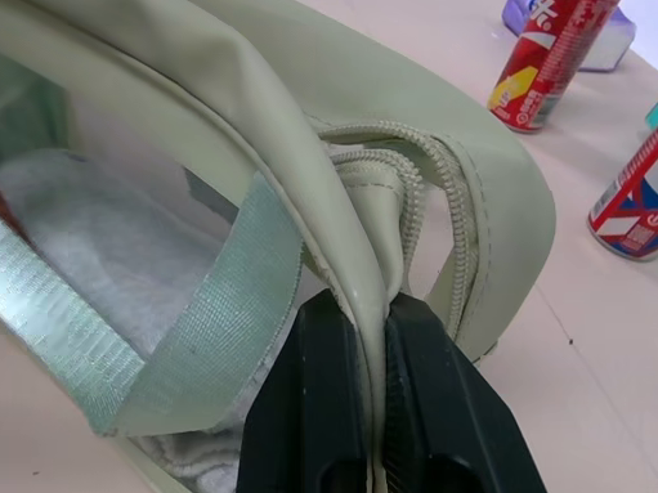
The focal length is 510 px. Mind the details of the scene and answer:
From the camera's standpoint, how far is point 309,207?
0.296ft

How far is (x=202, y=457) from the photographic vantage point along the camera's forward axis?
0.589ft

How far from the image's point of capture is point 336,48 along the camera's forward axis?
131 mm

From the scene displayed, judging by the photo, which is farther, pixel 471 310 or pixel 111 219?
pixel 111 219

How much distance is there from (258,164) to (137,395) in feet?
0.201

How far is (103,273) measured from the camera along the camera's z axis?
176 mm

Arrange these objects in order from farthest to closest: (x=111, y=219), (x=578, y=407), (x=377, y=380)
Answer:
(x=578, y=407) > (x=111, y=219) > (x=377, y=380)

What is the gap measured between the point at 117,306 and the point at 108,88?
7.8cm

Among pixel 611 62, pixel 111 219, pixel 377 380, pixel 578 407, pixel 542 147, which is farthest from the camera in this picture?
pixel 611 62

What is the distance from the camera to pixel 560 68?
1.403 feet

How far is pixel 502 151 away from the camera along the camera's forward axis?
0.113 meters

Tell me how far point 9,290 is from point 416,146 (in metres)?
0.132

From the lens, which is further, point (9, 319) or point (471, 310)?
point (9, 319)

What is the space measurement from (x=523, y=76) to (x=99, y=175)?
36.2 cm

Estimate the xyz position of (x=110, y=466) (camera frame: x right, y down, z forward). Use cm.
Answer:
(-8.8, 8.8, 19.8)

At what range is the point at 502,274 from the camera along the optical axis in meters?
0.117

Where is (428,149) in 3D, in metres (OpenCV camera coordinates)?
(0.021, -0.020, 0.107)

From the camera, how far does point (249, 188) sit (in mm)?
105

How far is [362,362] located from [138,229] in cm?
14.6

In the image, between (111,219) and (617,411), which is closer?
(111,219)

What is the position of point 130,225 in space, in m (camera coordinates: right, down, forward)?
(-0.078, -0.008, 0.198)

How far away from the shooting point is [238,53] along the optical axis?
0.106 metres

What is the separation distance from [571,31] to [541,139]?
0.087m
